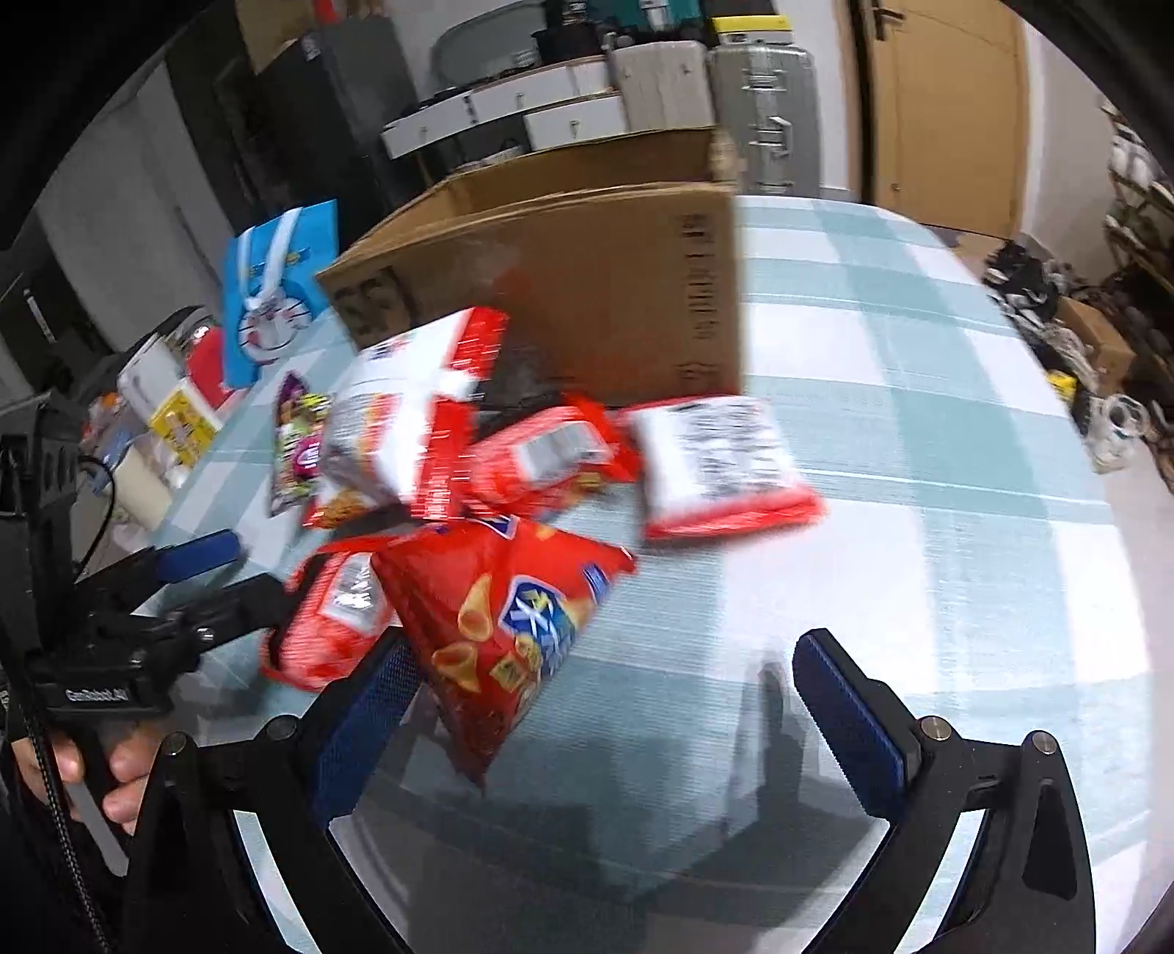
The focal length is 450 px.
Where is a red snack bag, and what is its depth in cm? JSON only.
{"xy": [536, 465], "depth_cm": 17.7}
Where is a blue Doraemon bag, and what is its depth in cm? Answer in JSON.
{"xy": [275, 296], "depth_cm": 50.3}
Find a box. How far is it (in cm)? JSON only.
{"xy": [605, 249], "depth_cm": 15.5}
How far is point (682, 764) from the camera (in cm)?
12.9
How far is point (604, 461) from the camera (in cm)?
18.0
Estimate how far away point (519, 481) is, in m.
0.176
